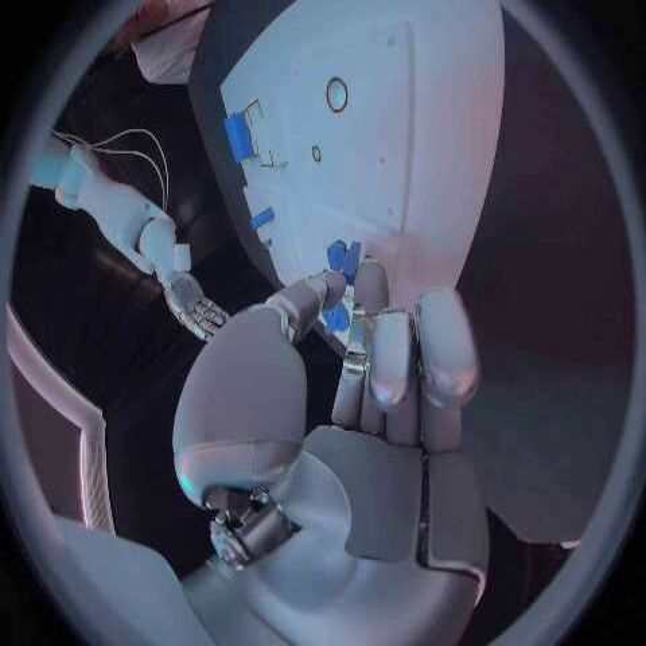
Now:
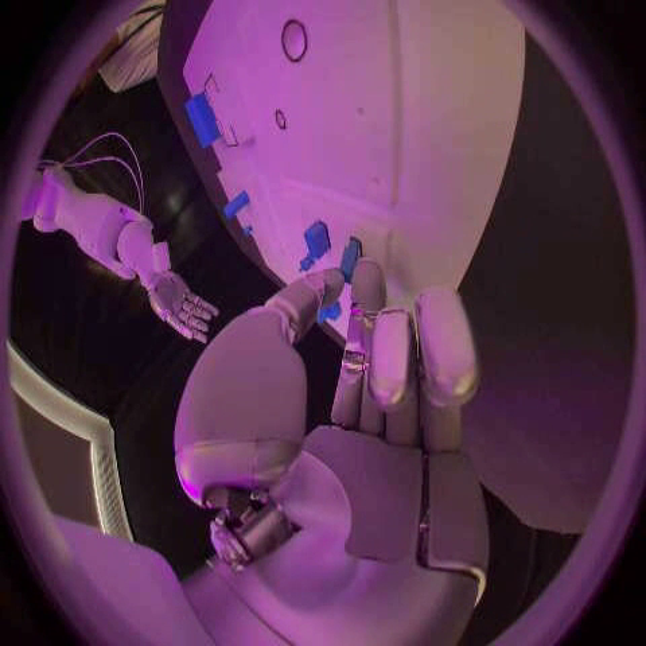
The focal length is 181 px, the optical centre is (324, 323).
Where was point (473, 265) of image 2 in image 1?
[461, 279]
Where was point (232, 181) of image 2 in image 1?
[258, 197]
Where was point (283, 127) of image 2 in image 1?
[318, 160]
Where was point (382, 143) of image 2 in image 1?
[396, 185]
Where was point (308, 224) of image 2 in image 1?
[329, 242]
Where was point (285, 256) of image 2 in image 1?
[301, 271]
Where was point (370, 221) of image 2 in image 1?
[383, 243]
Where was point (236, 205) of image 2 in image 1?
[260, 219]
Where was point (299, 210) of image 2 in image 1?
[322, 230]
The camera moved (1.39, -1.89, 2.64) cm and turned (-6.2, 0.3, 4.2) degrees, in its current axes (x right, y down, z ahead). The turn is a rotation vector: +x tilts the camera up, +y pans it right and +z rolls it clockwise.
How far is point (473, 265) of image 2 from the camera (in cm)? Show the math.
Same point in image 1: (461, 279)
Lens distortion: too large to triangulate
Depth ~ 8.1 cm
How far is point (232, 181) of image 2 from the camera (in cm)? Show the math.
Same point in image 1: (258, 197)
Lens distortion: too large to triangulate
Depth ~ 23.0 cm
